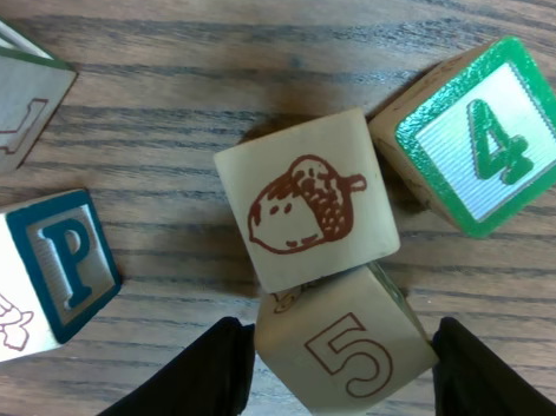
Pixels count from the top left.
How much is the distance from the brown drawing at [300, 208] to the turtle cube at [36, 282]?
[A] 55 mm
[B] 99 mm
A
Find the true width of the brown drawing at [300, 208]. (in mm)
19 mm
